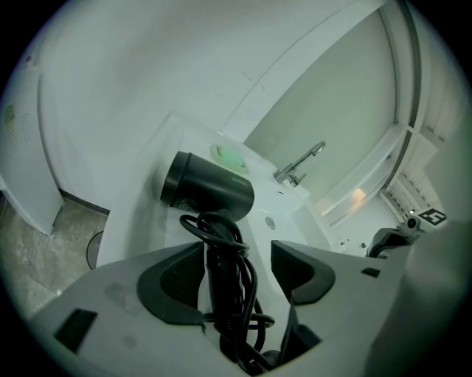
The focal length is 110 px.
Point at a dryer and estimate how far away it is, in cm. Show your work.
Location: (208, 192)
Edges: (167, 173), (250, 210)
Apparent size = sqrt((250 - 167)**2 + (210 - 173)**2) = 91 px
Real size ~ 11.3 cm
Distance from the camera = focal length * real size / apparent size = 110 * 11.3 / 91 = 13.7 cm
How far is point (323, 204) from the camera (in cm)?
132.9
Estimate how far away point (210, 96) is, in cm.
26.4
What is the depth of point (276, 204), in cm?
53.6
